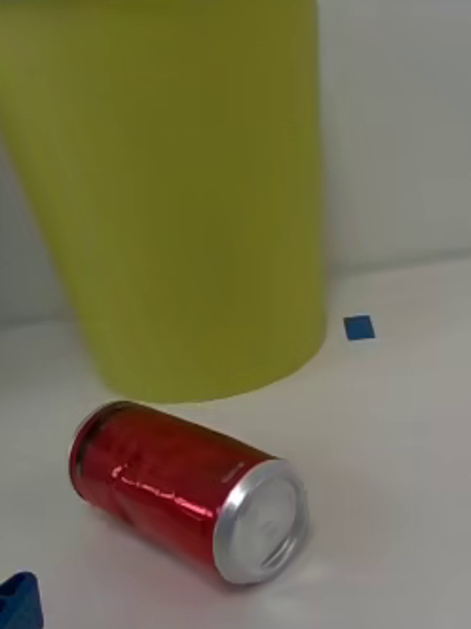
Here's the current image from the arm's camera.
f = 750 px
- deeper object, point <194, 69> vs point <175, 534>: Point <194, 69>.
